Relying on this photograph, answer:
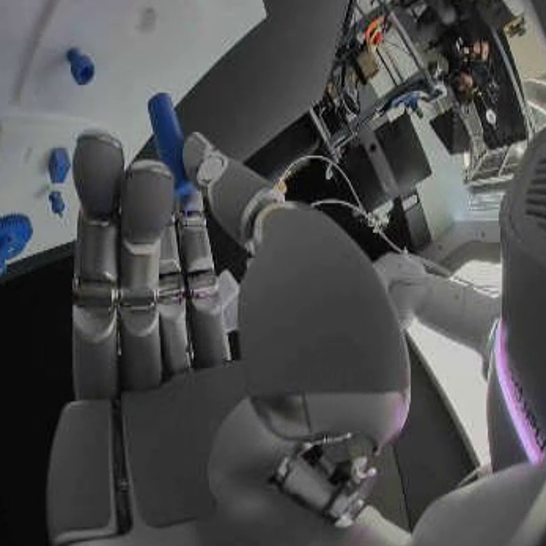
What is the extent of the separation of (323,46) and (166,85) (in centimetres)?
27.0

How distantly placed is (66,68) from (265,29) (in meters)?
0.198

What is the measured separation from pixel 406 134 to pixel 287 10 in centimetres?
106.6

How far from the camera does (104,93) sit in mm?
101

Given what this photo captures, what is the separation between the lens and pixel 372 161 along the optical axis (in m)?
1.012

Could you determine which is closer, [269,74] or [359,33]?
[269,74]

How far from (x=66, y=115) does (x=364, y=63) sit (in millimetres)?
1283

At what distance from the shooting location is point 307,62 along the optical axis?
11.28 inches

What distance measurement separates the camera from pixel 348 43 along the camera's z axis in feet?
2.624

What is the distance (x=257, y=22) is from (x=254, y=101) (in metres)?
0.167

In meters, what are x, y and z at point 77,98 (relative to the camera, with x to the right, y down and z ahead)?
(-0.135, -0.099, 0.084)

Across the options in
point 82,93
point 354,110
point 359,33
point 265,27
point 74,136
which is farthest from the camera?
point 354,110

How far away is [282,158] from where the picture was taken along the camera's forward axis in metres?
1.235

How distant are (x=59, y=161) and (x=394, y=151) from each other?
49.54 inches

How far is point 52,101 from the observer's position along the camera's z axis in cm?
6.7

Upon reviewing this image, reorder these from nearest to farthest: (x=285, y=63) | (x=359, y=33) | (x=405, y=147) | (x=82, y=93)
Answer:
1. (x=82, y=93)
2. (x=285, y=63)
3. (x=359, y=33)
4. (x=405, y=147)

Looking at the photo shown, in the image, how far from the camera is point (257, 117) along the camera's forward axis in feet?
1.238

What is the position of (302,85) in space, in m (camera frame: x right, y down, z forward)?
(0.075, -0.301, 0.365)

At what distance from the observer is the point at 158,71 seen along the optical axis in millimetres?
125

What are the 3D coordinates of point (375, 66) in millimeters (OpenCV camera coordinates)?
(625, -877, 900)

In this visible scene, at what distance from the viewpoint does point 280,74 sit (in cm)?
28.0

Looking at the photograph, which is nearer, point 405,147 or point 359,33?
point 359,33

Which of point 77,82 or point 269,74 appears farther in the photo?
point 269,74
